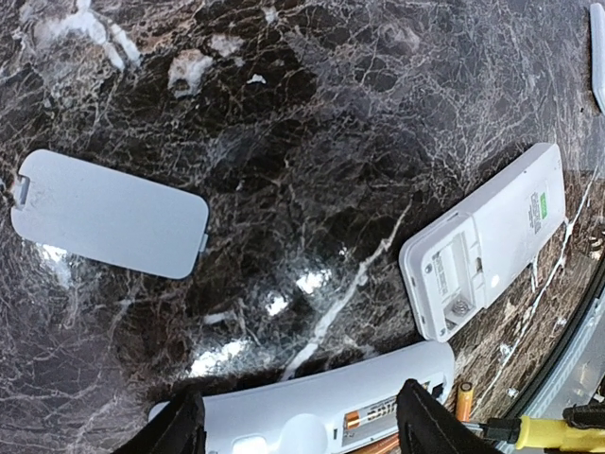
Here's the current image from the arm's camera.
the spot at pixel column 555, row 332 vs the loose battery cover at pixel column 108, row 213, which is further away The spot at pixel column 555, row 332 lies farther out.
Find the real distance, not the image one, between the loose battery cover at pixel column 108, row 213 and the spot at pixel column 94, row 315. No need to be exact. It's about 36 mm.
I'd like the distance from the camera to the spot at pixel column 88, row 346. No need to be exact. Estimated at 91 mm.
camera to the spot at pixel column 426, row 121 distance pls
No need to be exact. About 126 mm from the camera.
Compare the depth of the spot at pixel column 403, row 328 and the spot at pixel column 94, row 315. Which is farther? The spot at pixel column 403, row 328, I'd say.
